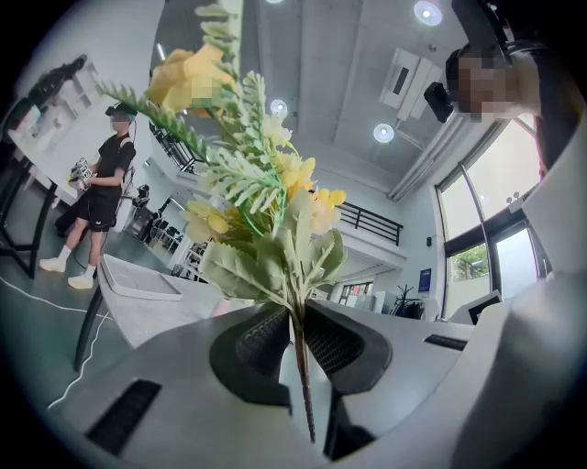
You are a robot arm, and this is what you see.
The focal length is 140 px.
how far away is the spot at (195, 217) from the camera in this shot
The spot at (195, 217) sits about 10 centimetres away.

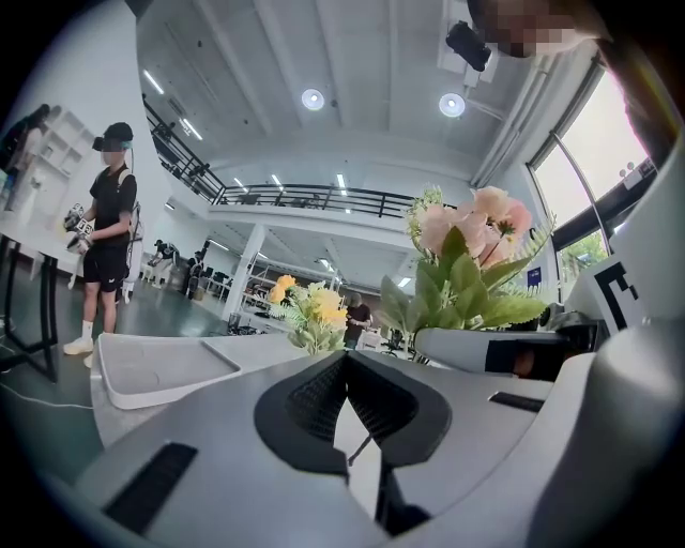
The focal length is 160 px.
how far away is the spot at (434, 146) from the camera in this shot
The spot at (434, 146) sits about 303 centimetres away.

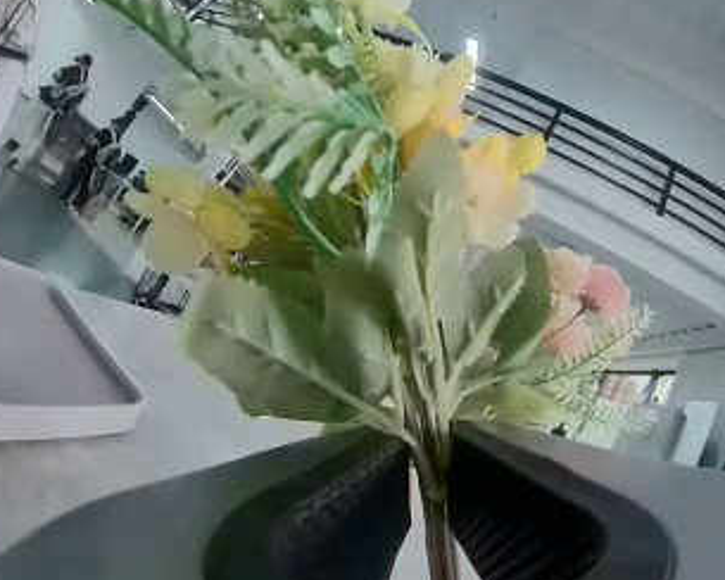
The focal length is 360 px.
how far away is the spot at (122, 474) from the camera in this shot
The spot at (122, 474) sits about 23 centimetres away.

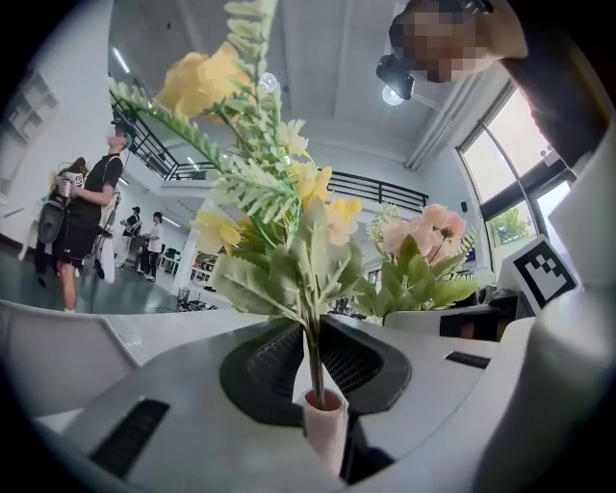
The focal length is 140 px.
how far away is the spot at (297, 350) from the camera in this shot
The spot at (297, 350) sits about 9 centimetres away.

